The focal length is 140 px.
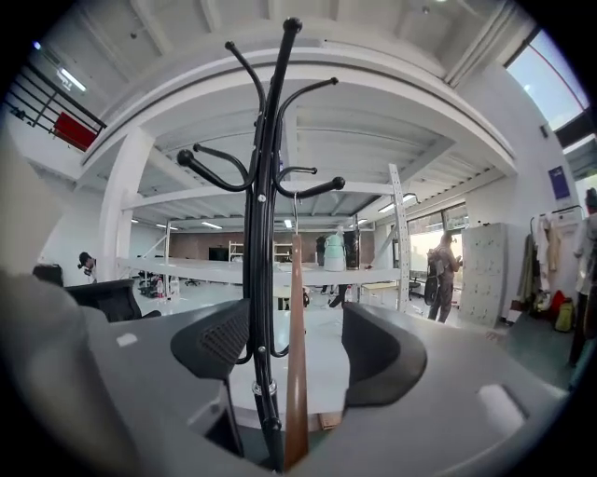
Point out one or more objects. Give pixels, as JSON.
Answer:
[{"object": "hanger", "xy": [296, 280]}]

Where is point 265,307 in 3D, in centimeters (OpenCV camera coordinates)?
(-5.2, 11.8, 20.6)

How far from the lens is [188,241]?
475.7 cm

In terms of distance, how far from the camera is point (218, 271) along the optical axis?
1.912ft

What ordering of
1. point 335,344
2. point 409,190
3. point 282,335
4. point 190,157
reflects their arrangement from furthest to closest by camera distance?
point 409,190 → point 282,335 → point 335,344 → point 190,157

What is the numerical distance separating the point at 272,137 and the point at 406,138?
2.054 m

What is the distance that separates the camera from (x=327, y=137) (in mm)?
1490

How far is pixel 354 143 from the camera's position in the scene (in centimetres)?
154.5

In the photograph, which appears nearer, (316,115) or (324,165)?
(316,115)

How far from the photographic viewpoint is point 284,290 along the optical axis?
8.921 feet

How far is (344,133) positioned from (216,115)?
134.8 centimetres

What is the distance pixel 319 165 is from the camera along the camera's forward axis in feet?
6.765

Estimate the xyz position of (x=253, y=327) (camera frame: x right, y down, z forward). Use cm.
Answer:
(-7.1, 15.0, 19.6)

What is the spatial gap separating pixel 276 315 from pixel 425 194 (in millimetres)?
4136

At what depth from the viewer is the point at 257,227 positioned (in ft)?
0.695

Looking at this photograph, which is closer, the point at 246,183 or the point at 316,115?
the point at 246,183

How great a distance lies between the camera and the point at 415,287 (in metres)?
3.275

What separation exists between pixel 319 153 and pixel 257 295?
202.4cm
